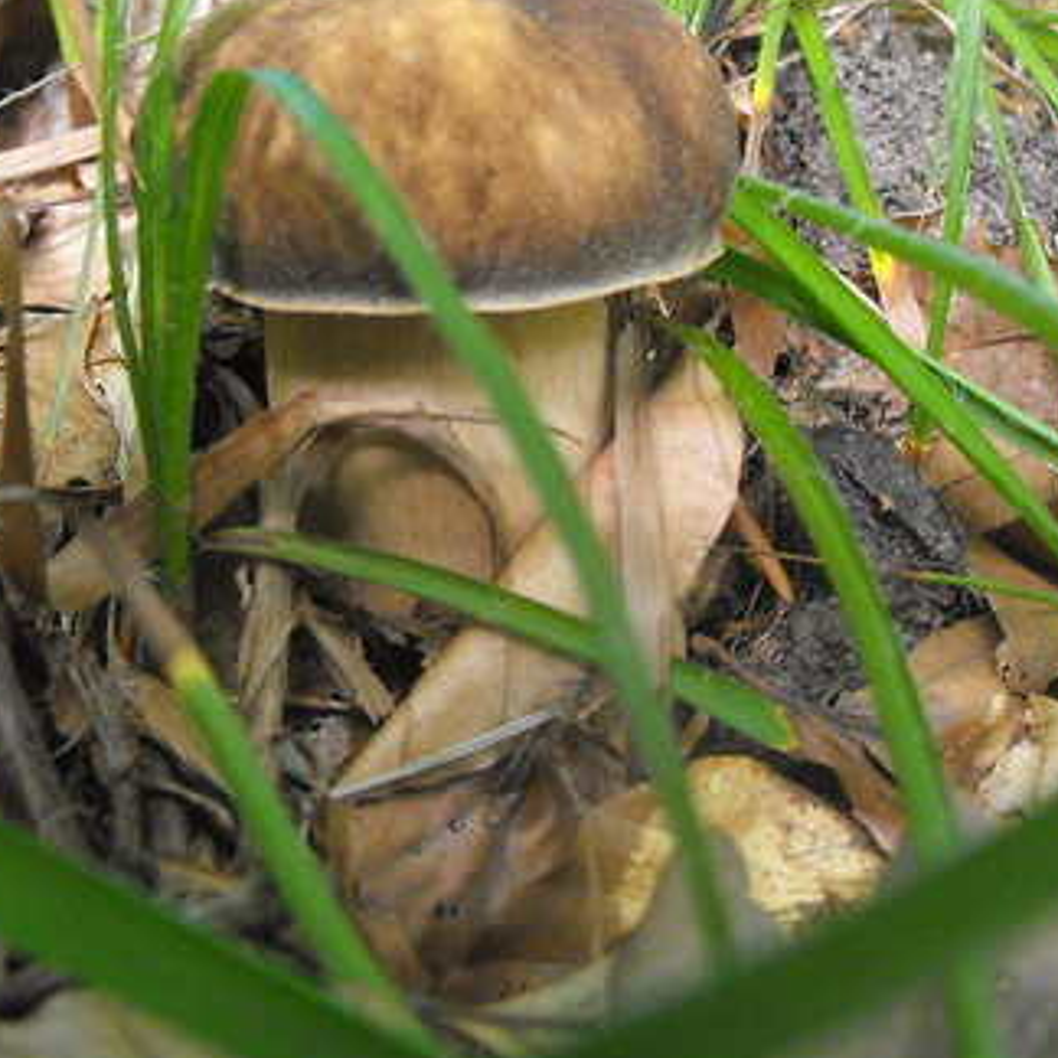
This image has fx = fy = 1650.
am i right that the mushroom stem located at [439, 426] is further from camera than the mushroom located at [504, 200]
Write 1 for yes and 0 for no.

1

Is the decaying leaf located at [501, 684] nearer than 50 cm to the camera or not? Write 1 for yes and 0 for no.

1

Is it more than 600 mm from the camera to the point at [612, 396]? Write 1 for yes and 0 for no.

0

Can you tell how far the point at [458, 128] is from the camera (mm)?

It's roughly 186 mm from the lens.

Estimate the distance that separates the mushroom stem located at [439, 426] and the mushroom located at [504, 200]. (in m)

Close to 0.040 m.

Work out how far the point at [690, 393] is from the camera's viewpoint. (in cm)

It's about 23.2 cm away.

